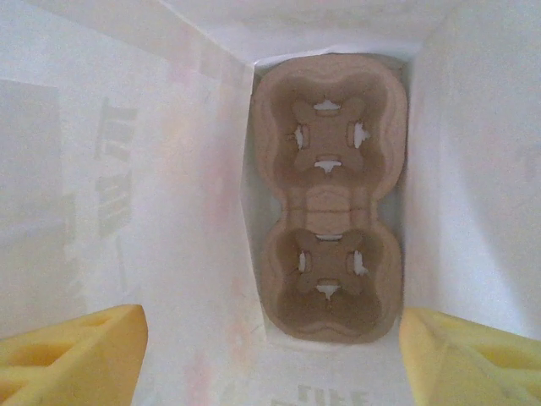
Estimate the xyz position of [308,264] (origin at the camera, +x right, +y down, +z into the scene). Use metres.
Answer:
(0.034, 0.053, 0.288)

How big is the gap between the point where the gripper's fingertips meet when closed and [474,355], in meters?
0.05

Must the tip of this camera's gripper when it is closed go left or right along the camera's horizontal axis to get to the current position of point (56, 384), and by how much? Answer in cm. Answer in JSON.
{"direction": "left", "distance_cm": 3.8}

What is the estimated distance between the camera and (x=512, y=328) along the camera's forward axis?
4.67 inches

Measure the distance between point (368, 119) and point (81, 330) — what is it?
0.772ft

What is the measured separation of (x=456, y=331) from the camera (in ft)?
0.25

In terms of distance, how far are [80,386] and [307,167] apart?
9.15 inches

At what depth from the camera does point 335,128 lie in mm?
270

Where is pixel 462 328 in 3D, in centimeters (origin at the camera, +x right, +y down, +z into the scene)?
(4.5, 2.9, 7.6)

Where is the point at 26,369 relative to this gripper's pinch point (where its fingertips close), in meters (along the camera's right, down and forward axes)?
(-0.046, -0.003, -0.034)

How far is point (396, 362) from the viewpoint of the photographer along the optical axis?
0.792 ft

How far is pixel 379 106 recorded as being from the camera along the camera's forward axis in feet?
0.77

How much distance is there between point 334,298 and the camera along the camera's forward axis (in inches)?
11.14

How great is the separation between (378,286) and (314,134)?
12.9 centimetres

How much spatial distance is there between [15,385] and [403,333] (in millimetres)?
90

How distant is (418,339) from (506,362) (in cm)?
1.8

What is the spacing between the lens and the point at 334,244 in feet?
0.93

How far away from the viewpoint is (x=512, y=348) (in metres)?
0.07

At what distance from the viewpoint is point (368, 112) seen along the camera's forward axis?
254 millimetres

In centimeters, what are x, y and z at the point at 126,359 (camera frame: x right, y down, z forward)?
(-3.6, 3.9, 8.3)
